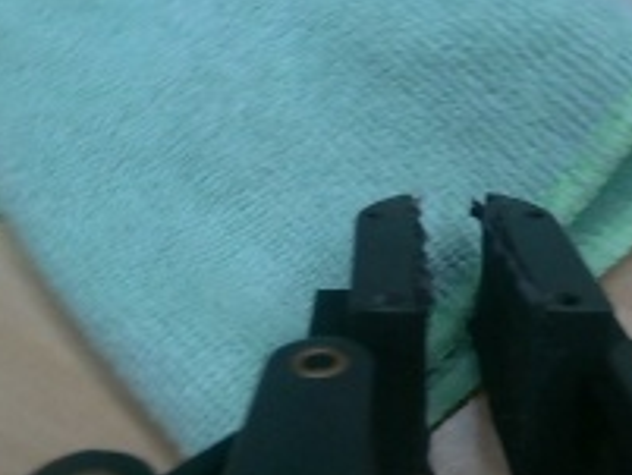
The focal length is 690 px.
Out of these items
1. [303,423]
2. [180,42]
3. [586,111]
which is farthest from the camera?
[180,42]

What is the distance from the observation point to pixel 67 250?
0.11 m

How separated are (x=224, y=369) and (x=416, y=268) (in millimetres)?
31

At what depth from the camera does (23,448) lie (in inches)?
4.61

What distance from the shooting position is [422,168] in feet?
0.35

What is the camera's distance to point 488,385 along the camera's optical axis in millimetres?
85

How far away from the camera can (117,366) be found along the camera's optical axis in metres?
0.10

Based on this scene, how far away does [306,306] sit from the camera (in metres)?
0.10

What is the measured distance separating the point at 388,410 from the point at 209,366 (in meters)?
0.03

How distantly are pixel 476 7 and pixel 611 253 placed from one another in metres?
0.04

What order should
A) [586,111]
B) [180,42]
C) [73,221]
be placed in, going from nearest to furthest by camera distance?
[586,111]
[73,221]
[180,42]

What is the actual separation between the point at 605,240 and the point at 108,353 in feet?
0.25

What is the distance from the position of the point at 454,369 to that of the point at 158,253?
4.8cm

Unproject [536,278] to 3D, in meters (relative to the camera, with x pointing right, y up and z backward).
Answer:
(0.024, -0.005, -0.073)

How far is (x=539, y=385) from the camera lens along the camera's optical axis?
0.07 meters

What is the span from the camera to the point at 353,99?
11.7 centimetres

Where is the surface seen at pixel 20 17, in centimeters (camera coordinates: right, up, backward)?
(-6.1, 4.6, -14.8)

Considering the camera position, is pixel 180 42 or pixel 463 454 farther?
pixel 180 42

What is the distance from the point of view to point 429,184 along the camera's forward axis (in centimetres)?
10.5

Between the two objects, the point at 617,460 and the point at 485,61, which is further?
the point at 485,61

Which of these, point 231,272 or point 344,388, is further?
point 231,272

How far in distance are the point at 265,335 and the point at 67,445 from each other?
0.04 meters

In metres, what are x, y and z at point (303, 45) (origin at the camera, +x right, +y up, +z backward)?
(-0.002, 0.036, -0.127)
